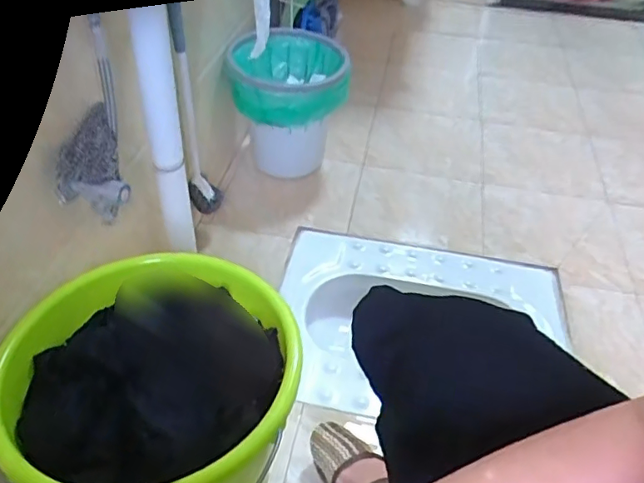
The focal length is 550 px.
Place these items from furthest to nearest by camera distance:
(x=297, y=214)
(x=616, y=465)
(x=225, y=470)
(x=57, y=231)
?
(x=297, y=214) > (x=57, y=231) > (x=225, y=470) > (x=616, y=465)

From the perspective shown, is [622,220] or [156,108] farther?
[622,220]

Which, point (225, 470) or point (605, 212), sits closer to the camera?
point (225, 470)

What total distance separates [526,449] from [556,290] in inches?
34.12

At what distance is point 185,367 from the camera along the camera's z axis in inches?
22.46

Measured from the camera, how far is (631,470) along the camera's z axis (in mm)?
284

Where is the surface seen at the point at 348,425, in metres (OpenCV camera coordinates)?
(0.042, 0.291, 0.873)

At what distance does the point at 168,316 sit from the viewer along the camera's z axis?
607 millimetres

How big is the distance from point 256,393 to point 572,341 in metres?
0.707

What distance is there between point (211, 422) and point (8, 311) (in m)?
0.287

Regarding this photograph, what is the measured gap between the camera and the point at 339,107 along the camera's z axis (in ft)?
4.143

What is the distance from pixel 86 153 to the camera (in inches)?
26.40

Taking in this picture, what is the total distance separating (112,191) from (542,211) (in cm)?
96.8

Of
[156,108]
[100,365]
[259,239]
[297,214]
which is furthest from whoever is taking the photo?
[297,214]

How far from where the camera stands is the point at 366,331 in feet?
1.447

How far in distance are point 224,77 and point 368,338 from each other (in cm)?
88.4

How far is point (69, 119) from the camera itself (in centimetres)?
66.6

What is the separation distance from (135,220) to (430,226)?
641mm

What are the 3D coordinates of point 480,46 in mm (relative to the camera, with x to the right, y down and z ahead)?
(516, -635, 1789)

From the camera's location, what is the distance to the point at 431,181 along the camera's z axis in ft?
4.408

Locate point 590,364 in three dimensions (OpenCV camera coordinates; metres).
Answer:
(0.501, 0.229, 1.028)

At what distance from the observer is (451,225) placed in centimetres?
124.0

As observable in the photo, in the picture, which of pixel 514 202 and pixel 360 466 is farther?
pixel 514 202
